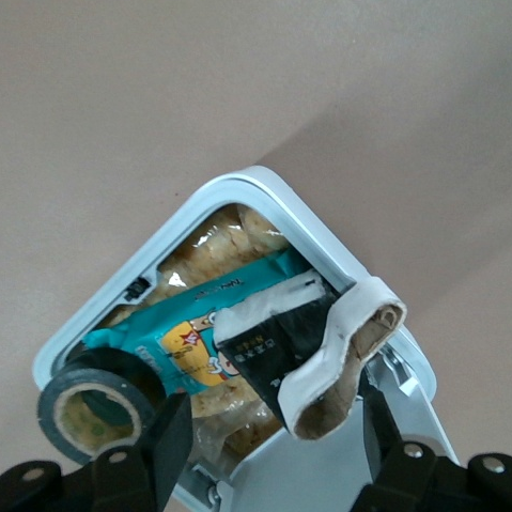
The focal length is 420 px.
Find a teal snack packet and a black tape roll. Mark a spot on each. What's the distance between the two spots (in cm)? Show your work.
Teal snack packet: pixel (169, 335), depth ≈ 19.7 cm
Black tape roll: pixel (101, 400), depth ≈ 19.5 cm
Offset across the image ≈ 4.5 cm
Depth offset = 19.7 - 19.5 = 0.2 cm
Straight-line distance = √(offset across the image² + depth offset²) = √(4.5² + 0.2²) = 4.5 cm
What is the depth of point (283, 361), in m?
0.178
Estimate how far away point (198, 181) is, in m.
0.288
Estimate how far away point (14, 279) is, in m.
0.311
